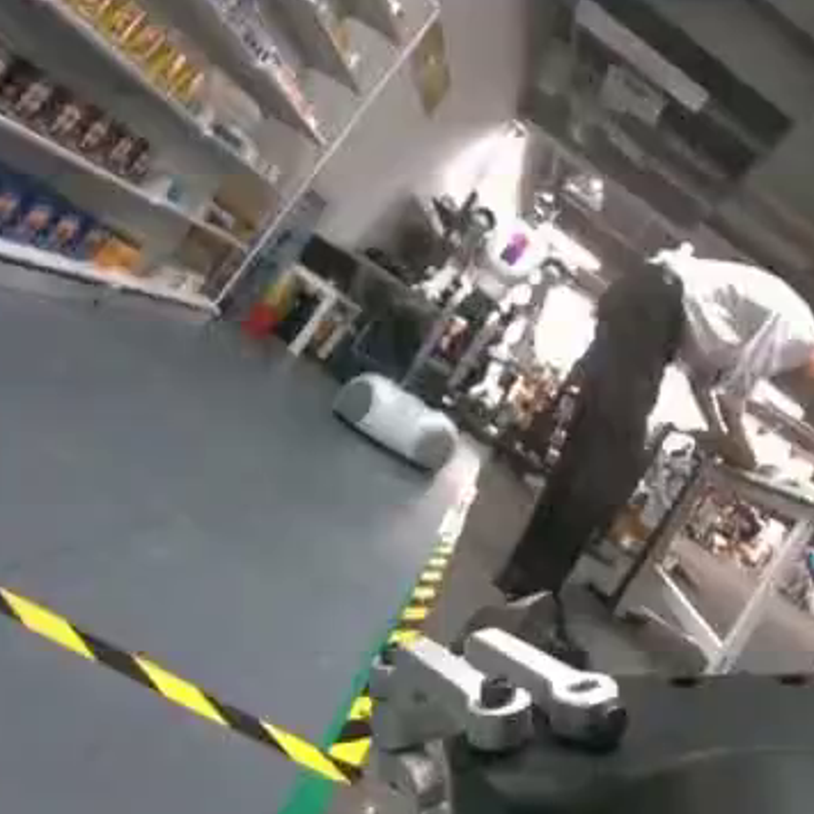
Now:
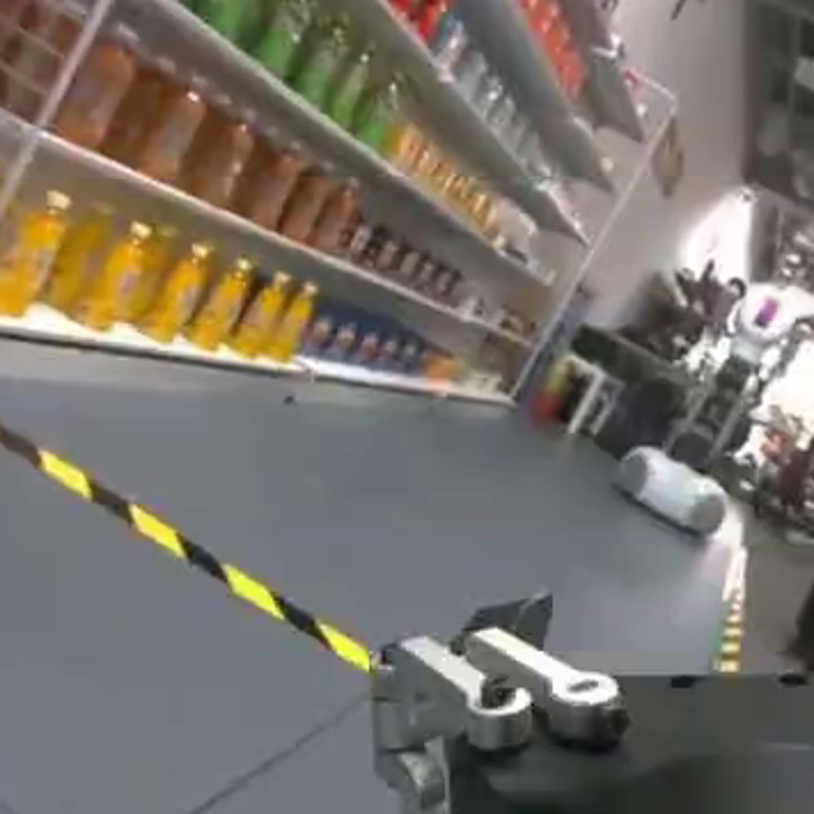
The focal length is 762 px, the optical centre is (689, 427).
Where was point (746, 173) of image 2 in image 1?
[520, 106]
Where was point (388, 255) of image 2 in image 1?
[35, 100]
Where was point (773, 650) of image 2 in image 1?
[486, 581]
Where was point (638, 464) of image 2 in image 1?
[363, 391]
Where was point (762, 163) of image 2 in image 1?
[538, 100]
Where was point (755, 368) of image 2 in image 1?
[498, 303]
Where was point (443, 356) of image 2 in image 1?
[125, 243]
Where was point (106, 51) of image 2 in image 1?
out of view
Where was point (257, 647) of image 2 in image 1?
out of view
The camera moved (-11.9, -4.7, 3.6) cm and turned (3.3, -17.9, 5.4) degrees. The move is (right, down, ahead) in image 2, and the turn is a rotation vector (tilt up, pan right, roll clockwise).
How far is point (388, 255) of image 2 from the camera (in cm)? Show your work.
Same point in image 1: (35, 100)
Lens distortion: too large to triangulate
Depth ≈ 241.0 cm
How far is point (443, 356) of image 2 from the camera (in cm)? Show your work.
Same point in image 1: (125, 243)
Lens distortion: too large to triangulate
Depth ≈ 332.0 cm
